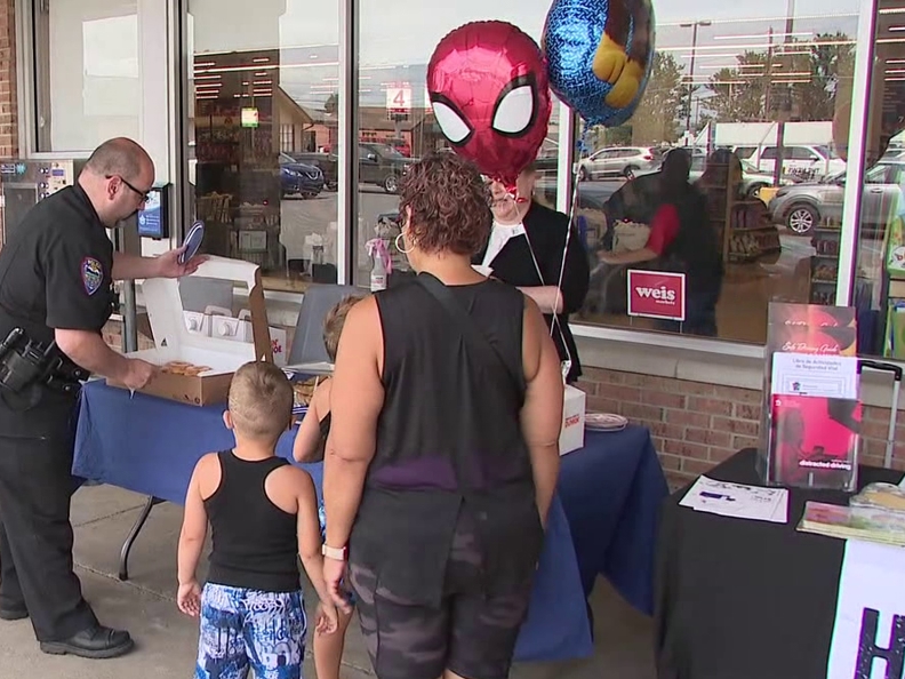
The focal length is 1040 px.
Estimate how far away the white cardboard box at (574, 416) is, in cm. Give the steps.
Edges: (574, 386), (568, 453)
True size: about 18.7 cm
Size in the image = sqrt((574 - 568)^2 + (453 - 386)^2) = 67 px
Depth = focal length * true size / size in the image = 1040 * 18.7 / 67 = 290.3 cm
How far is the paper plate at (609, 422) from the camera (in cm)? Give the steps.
Edges: (584, 422), (628, 422)
True size: about 13.6 cm
Size in the image = 628 - 584 = 44 px
Depth = focal length * true size / size in the image = 1040 * 13.6 / 44 = 321.5 cm
